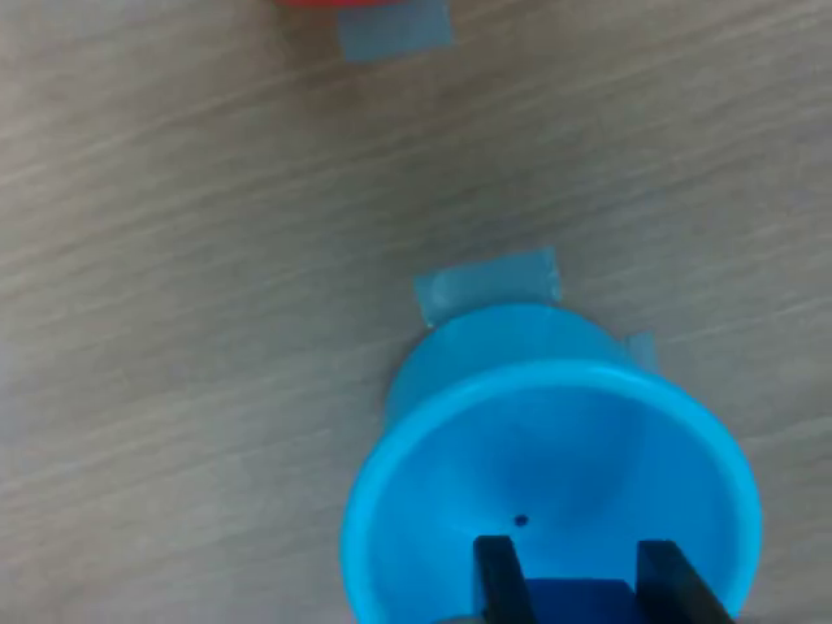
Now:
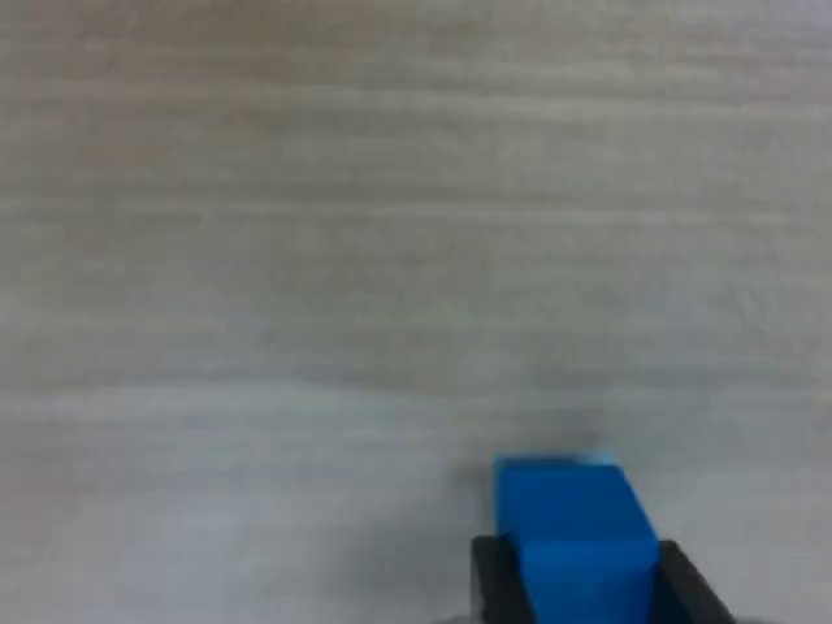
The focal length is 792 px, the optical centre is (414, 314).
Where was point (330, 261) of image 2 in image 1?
out of view
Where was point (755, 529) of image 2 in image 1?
out of view
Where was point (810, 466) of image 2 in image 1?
out of view
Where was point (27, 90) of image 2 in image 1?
[822, 240]
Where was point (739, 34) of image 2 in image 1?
out of view
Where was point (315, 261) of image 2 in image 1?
out of view
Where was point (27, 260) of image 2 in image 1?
[817, 336]
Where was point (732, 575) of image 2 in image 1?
out of view
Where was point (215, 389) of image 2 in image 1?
out of view
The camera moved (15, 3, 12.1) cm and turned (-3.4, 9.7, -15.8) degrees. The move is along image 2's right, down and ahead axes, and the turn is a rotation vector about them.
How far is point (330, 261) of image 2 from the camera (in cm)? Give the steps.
Match in image 1: out of view, so can't triangulate
Depth by eye ≈ 15.3 cm
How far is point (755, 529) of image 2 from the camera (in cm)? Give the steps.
Match in image 1: out of view, so can't triangulate
Depth by eye ≈ 18.8 cm
